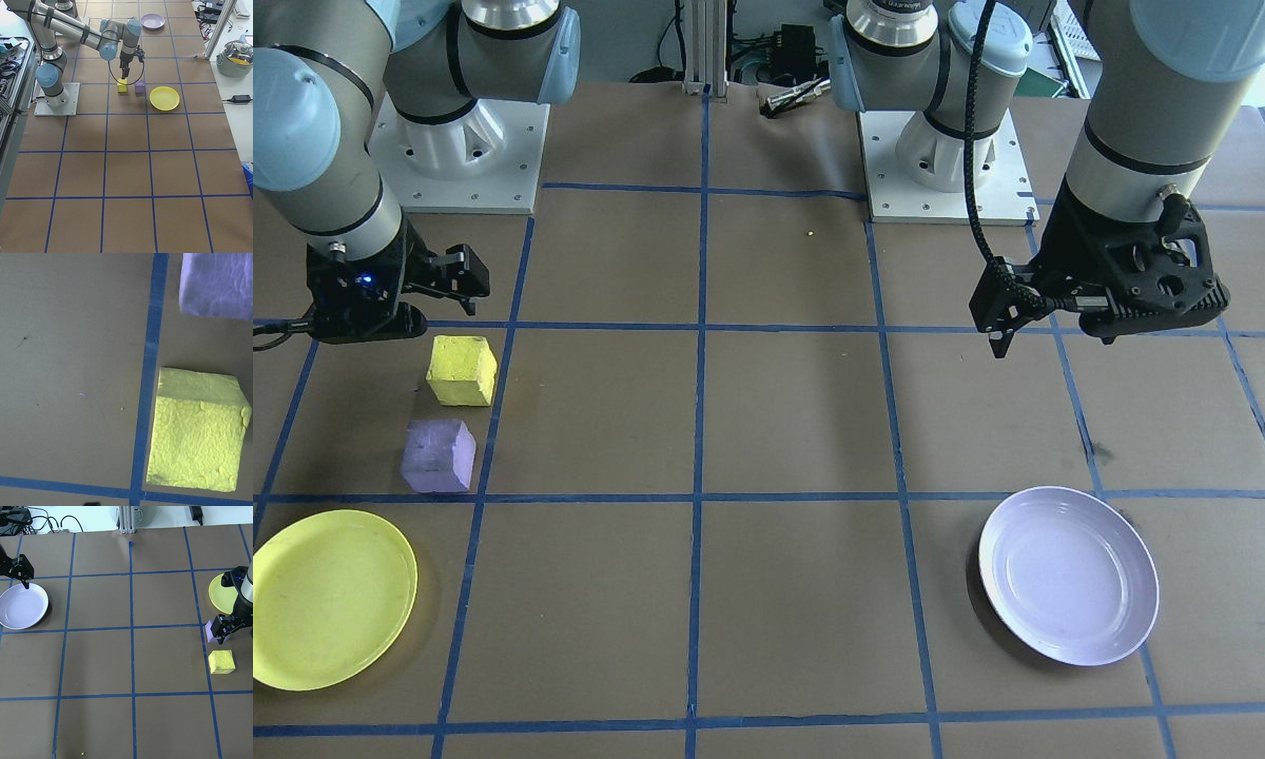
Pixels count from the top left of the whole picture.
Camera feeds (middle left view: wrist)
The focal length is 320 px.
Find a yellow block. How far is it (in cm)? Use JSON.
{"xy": [196, 433], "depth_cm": 19.2}
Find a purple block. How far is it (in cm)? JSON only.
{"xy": [238, 267], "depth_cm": 16.3}
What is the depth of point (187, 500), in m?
0.29
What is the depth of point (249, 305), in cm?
16.9
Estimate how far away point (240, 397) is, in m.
0.20
